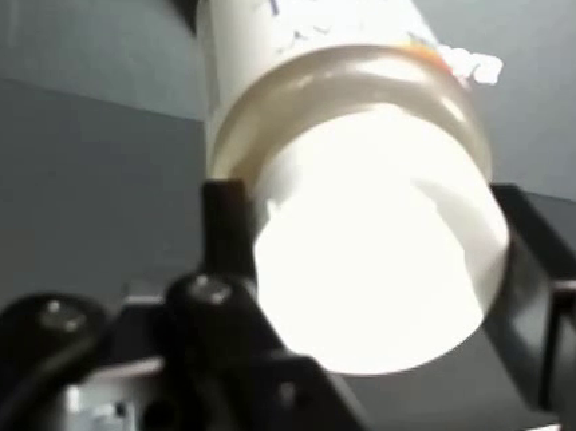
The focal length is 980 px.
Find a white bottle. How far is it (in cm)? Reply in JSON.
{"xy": [342, 127], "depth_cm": 15.7}
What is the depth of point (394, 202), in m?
0.148
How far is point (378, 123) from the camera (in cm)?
15.7
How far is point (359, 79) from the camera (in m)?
0.167
